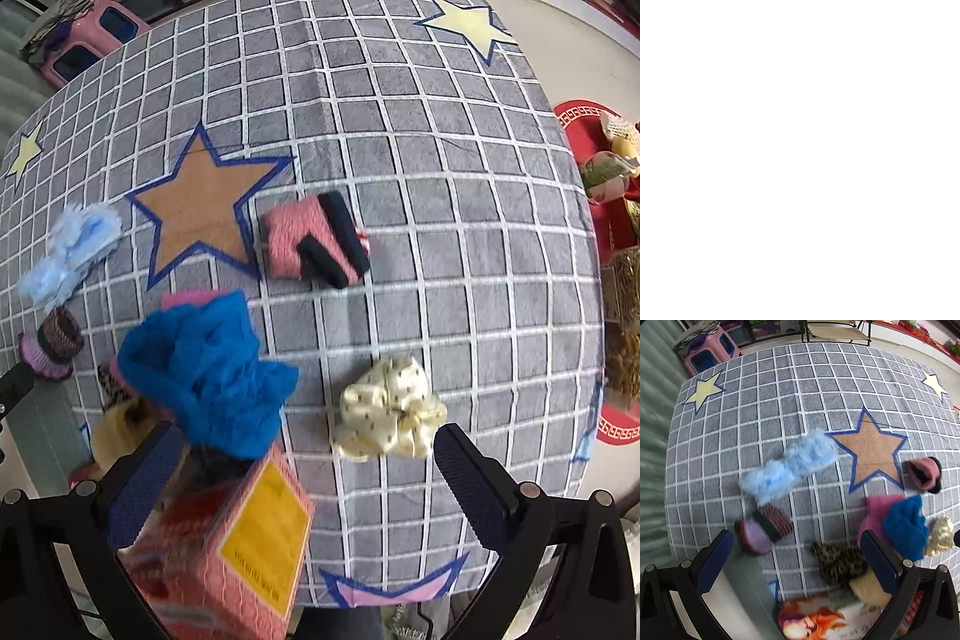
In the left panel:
Find out if the dotted cream scrunchie located at <389, 409> is farther than 100 millimeters from the camera
Yep
Can you see whether the crumpled blue cloth located at <204, 374> or the checked cloth located at <451, 247> is farther from the camera?
The checked cloth
Of the two, the boxy pink carton located at <229, 537> and the spot at <138, 442>, which one is farther back?
The spot at <138, 442>
Taking depth into account, what's the distance between the boxy pink carton located at <229, 537> and the spot at <552, 298>? (Unit: mm)
287 millimeters
